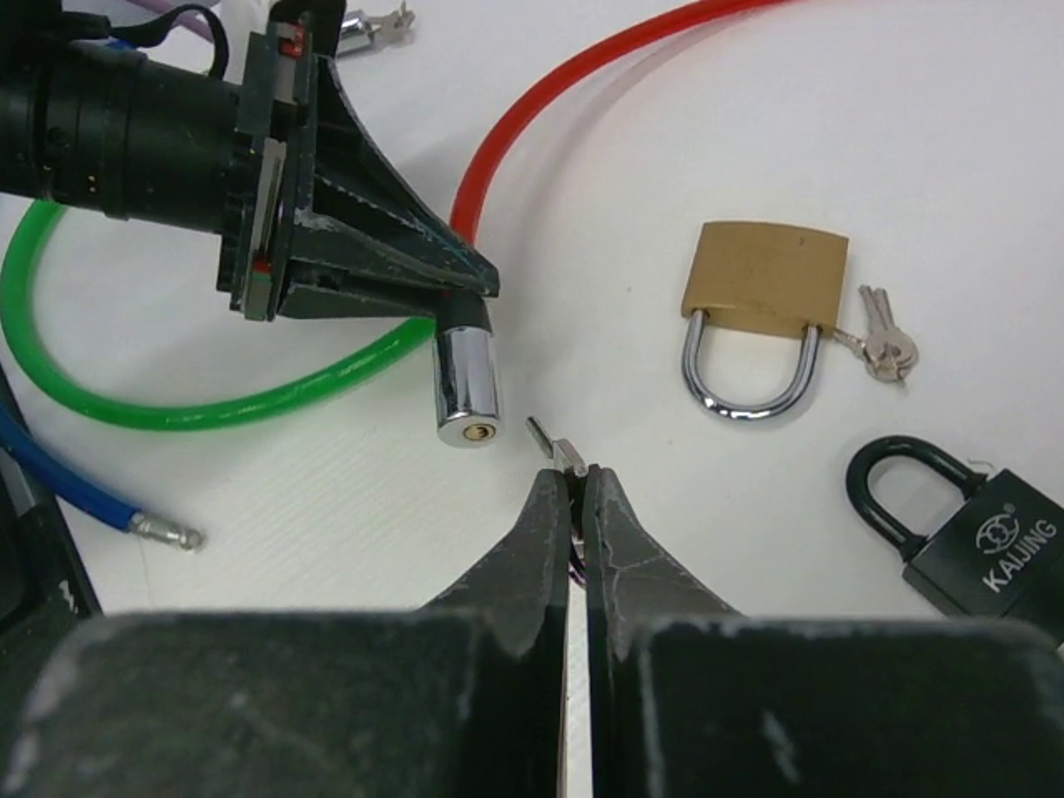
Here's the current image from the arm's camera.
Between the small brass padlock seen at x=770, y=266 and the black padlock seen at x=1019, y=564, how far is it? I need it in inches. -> A straight line from the black padlock seen at x=1019, y=564 to the small brass padlock seen at x=770, y=266 would be 6.1 in long.
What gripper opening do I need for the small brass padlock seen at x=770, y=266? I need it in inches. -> The width across the small brass padlock seen at x=770, y=266 works out to 2.4 in.
